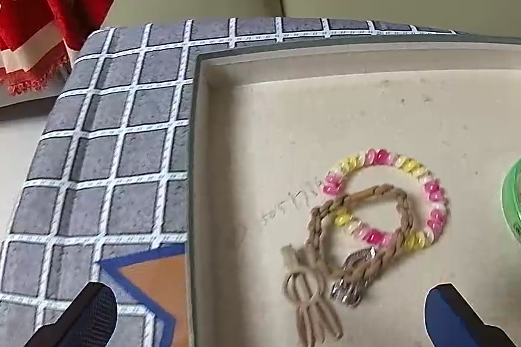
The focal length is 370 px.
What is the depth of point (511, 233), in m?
0.193
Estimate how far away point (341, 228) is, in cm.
20.3
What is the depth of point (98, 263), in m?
0.207
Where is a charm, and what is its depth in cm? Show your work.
Position in the image: (304, 282)
Edges: (292, 246), (323, 341)
Size in the image = √((323 − 292)² + (341 − 246)²) = 100 px
Actual size ≈ 5.2 cm
Depth = focal length × actual size ÷ size in the image = 370 × 5.2 ÷ 100 = 19.2 cm
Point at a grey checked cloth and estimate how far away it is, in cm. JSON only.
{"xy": [103, 192], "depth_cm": 23.3}
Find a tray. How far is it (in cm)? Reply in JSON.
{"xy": [278, 113], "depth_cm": 24.9}
